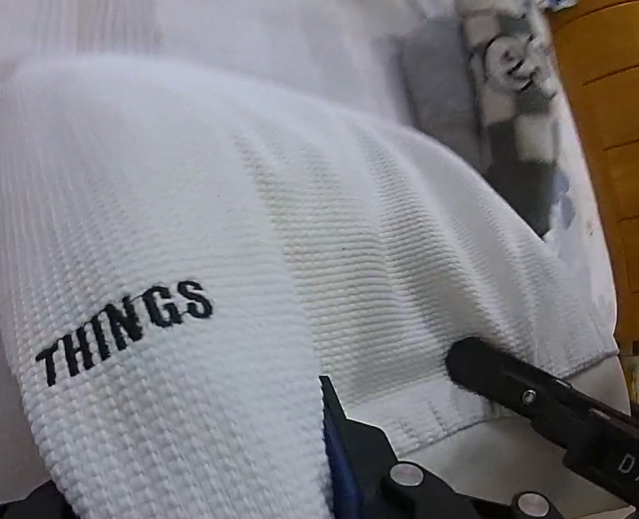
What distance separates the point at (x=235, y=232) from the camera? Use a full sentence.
Along the camera's viewing axis, the point at (x=235, y=232) is 107 millimetres out.

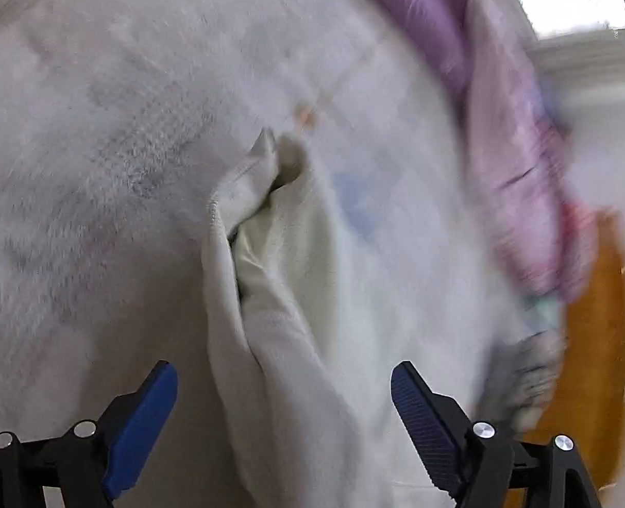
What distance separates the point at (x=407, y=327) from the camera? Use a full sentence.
Along the camera's viewing axis, the point at (x=407, y=327) is 417 millimetres out.

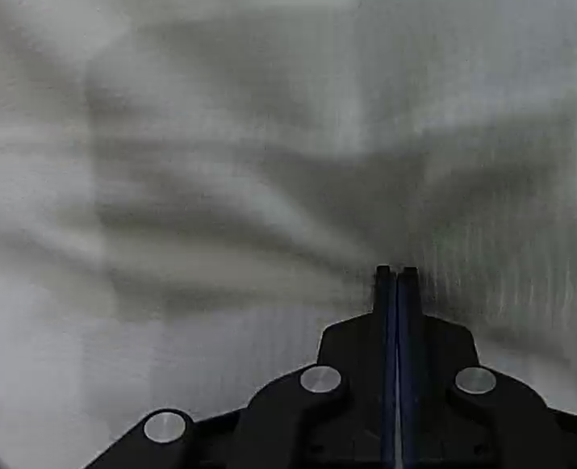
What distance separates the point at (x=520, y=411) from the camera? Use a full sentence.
Along the camera's viewing axis, the point at (x=520, y=411) is 69 millimetres out.

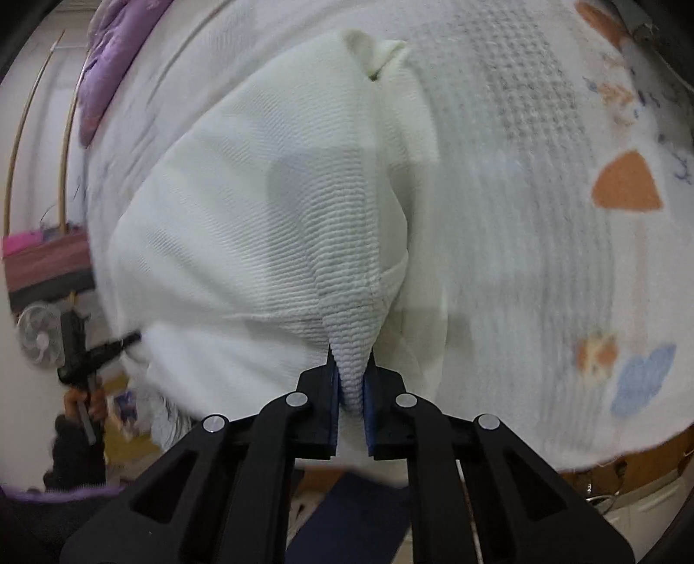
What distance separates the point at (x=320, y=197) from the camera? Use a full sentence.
Along the camera's viewing axis, the point at (x=320, y=197) is 115 millimetres out.

